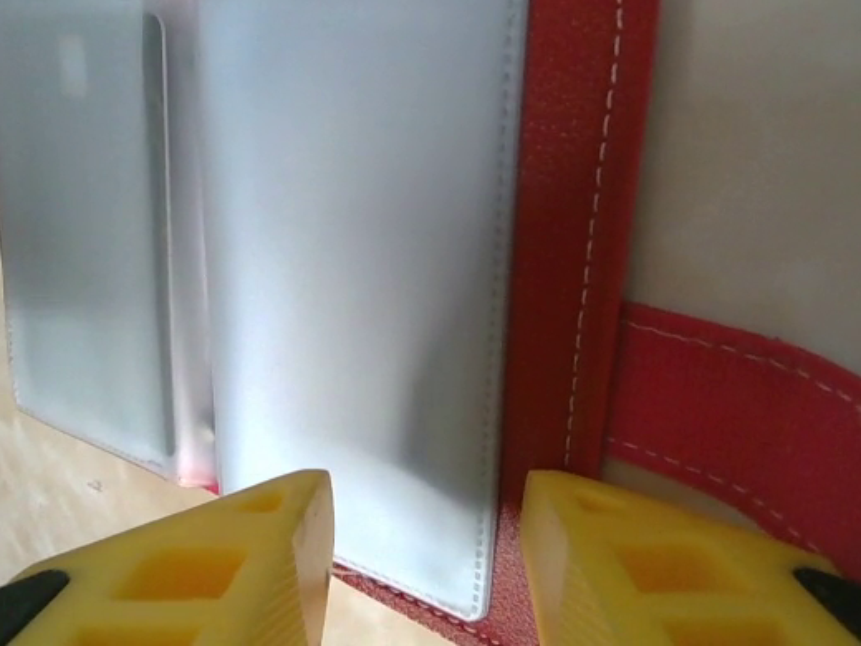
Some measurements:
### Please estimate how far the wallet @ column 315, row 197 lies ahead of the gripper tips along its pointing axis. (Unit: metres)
0.023 metres ahead.

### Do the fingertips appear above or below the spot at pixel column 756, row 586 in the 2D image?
The fingertips appear above the spot at pixel column 756, row 586 in the 2D image.

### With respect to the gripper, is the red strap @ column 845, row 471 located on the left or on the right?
Right, no doubt.

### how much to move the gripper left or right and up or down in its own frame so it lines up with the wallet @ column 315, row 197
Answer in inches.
Shift 0.7 inches left and 1.5 inches up.

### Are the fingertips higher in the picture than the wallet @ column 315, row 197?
No.

